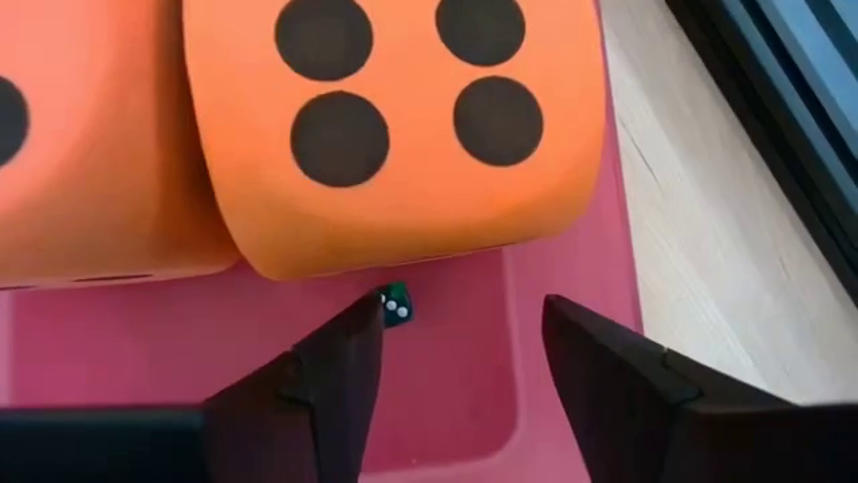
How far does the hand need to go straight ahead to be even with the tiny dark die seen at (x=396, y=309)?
30 millimeters more.
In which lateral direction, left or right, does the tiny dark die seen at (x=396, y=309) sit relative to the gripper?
Left, judging by the image.
